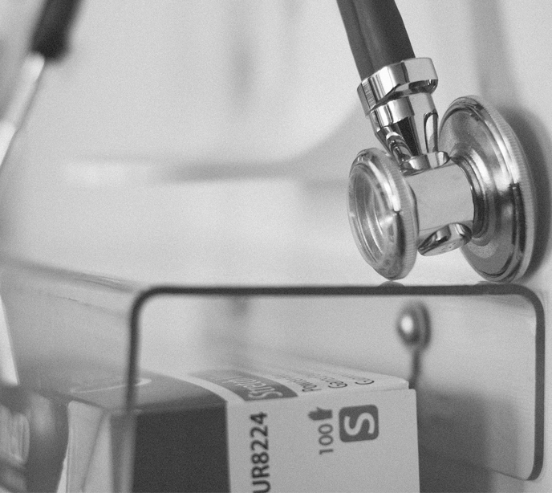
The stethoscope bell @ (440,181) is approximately 5 centimetres in width.
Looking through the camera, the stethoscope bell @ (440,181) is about 26 centimetres away.
